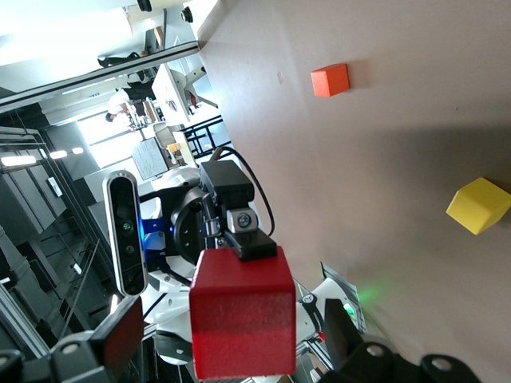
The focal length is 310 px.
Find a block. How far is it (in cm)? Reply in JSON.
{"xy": [244, 318], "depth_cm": 12.9}
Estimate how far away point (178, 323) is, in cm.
67.4
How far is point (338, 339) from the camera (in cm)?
12.1
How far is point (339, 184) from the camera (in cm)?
77.0
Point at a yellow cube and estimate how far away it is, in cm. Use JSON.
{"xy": [479, 205], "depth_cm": 39.5}
